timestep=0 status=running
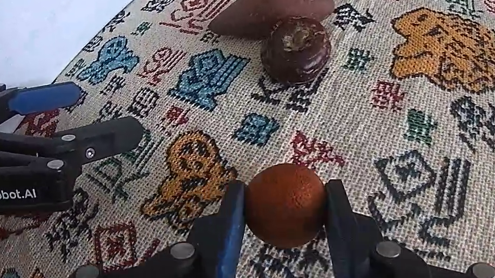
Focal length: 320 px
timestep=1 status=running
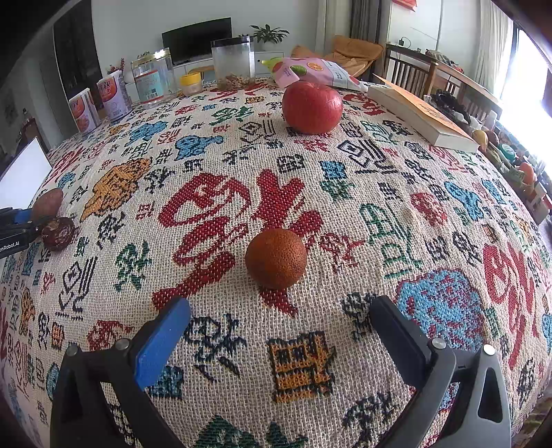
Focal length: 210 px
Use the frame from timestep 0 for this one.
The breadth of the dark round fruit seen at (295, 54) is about 4 centimeters.
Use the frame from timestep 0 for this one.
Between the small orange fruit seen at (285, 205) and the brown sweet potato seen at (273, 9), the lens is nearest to the small orange fruit.
